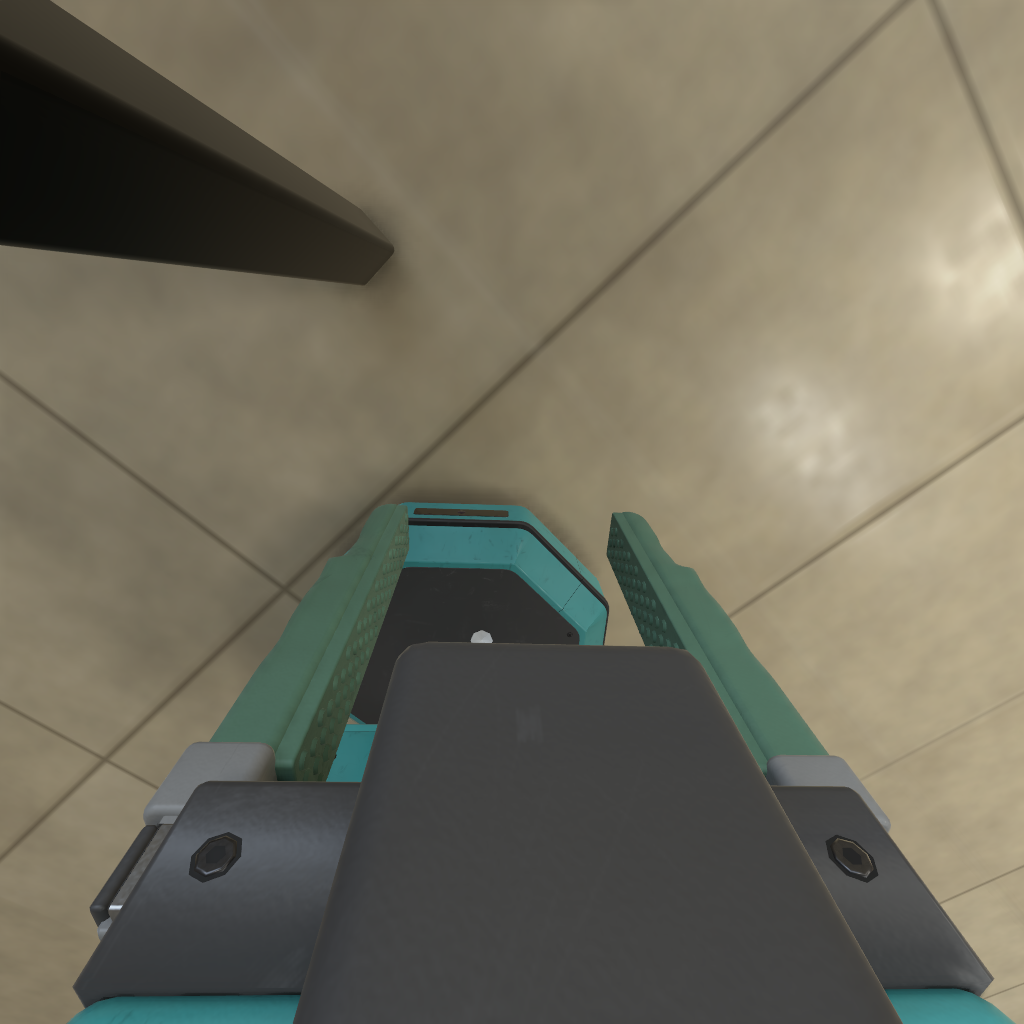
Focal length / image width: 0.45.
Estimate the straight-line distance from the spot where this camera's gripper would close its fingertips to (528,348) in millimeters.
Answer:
598

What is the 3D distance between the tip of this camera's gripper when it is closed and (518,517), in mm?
548

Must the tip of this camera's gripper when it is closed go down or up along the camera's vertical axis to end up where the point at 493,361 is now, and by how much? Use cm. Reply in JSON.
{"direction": "up", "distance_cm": 22.9}

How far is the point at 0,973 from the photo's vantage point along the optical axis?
1314 millimetres

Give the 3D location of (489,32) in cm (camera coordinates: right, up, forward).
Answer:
(-2.6, 56.2, 57.1)

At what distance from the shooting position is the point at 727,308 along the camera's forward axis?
2.292ft

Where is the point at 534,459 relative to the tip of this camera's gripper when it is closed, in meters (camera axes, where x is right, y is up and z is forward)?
(0.037, 0.091, 0.612)

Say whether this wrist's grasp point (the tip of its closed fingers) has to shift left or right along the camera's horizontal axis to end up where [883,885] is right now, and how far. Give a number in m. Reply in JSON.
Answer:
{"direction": "right", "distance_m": 0.039}

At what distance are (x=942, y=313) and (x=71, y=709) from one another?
5.447 ft

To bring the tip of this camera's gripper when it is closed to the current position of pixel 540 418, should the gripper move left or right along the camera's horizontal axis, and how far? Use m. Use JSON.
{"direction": "right", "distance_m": 0.045}

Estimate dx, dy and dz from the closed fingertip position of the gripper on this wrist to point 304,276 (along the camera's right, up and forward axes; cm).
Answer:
(-19.2, 22.5, 28.4)

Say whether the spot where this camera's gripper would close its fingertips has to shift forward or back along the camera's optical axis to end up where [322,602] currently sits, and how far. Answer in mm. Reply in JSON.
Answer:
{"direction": "back", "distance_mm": 60}

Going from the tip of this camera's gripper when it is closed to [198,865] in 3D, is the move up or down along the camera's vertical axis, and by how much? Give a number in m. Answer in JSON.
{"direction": "down", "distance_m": 0.029}

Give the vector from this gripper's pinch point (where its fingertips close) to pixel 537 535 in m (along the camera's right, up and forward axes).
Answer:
(0.038, -0.028, 0.536)

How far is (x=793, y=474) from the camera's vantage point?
31.63 inches

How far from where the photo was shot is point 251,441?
0.76 meters

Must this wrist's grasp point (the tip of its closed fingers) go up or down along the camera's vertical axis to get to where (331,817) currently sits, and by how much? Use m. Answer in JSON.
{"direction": "down", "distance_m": 0.028}

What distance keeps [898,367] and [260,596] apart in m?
1.11

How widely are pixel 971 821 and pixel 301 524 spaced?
1.67 meters

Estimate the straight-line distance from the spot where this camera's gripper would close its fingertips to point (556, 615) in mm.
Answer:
562
